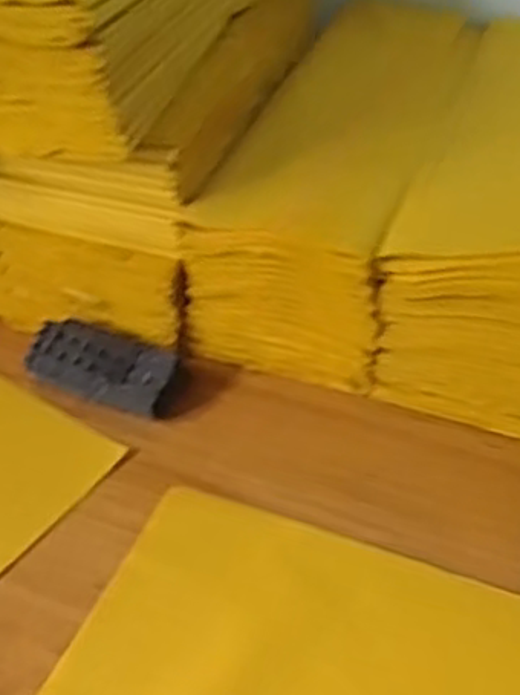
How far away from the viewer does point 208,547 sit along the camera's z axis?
0.56 m

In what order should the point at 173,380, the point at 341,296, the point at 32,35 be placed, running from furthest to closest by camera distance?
1. the point at 173,380
2. the point at 341,296
3. the point at 32,35

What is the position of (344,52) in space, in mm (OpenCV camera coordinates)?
(65, -226, 727)

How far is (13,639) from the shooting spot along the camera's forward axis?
51.6cm

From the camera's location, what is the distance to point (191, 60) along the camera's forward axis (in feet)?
1.98

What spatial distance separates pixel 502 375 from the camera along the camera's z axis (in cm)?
58.4

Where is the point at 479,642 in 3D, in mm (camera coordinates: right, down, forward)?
(118, 158, 509)

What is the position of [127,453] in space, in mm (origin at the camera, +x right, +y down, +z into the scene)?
(-86, 69, 617)

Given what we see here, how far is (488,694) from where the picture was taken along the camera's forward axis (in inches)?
19.27

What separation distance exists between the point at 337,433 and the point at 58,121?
0.27m

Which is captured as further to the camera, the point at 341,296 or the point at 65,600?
the point at 341,296

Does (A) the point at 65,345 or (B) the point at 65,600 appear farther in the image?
(A) the point at 65,345

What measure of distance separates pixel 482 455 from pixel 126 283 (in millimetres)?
263

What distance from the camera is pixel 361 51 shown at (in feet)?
2.39

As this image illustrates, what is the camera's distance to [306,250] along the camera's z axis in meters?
0.57

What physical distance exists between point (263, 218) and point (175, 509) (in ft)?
0.62

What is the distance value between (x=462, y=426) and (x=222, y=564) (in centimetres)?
18.5

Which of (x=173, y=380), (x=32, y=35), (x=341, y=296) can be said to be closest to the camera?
(x=32, y=35)

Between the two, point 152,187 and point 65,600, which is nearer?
point 65,600

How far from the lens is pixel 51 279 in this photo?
678 mm

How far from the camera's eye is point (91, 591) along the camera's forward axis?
0.54 m

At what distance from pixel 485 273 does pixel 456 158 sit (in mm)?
111

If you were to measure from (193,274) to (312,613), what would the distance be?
0.771ft
